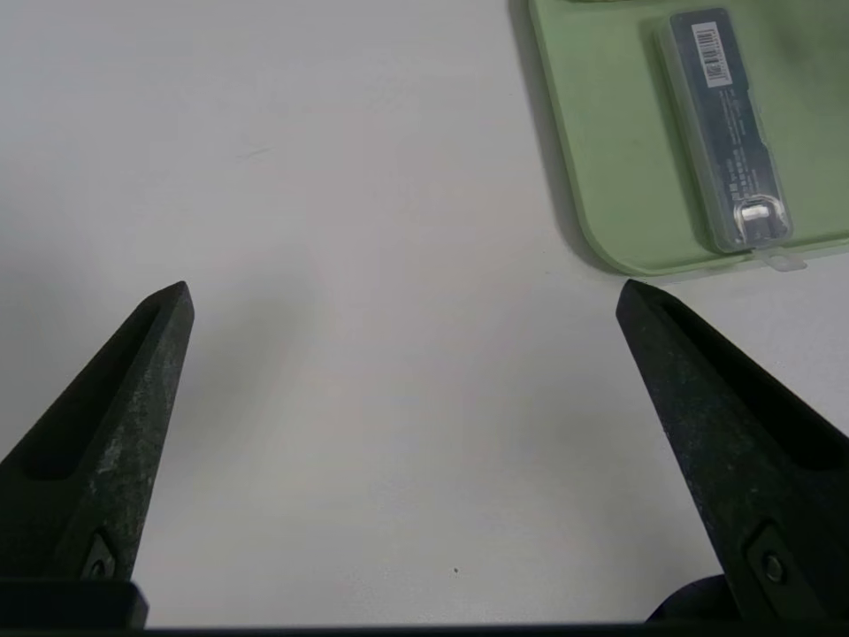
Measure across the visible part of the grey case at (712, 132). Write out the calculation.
Real size ≈ 3.6 cm
Opposite edges: (686, 141), (756, 120)
Apparent size = √((756 − 686)² + (141 − 120)²) = 73 px
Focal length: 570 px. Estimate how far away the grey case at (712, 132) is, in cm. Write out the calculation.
Depth = focal length × real size ÷ apparent size = 570 × 3.6 ÷ 73 = 28.1 cm
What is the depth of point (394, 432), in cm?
26.7
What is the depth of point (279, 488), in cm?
26.0
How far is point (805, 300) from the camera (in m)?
0.287
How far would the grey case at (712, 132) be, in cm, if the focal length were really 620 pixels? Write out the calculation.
Depth = focal length × real size ÷ apparent size = 620 × 3.6 ÷ 73 = 30.6 cm
